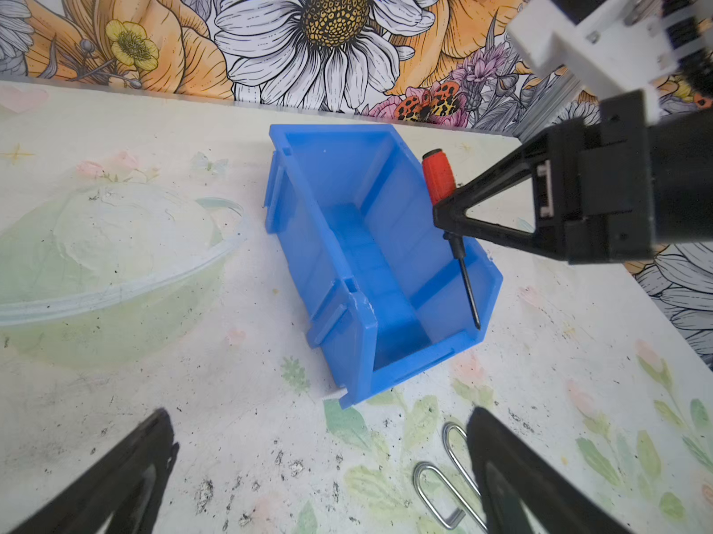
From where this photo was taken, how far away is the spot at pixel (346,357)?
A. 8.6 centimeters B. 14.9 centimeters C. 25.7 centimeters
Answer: C
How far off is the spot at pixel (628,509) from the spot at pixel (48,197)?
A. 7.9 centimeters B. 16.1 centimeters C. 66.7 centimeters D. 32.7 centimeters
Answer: C
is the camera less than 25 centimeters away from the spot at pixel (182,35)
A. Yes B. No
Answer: B
